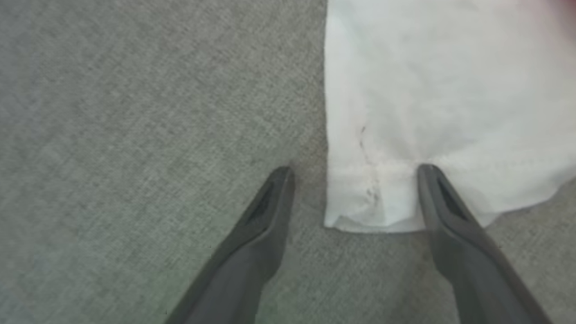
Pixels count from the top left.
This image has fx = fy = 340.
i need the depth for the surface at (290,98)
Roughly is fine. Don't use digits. four inches
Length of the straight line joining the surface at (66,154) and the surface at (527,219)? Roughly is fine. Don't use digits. five inches
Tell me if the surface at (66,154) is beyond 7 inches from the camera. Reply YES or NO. NO
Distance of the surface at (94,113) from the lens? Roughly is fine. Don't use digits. four inches
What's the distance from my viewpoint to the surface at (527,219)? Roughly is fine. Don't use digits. three inches
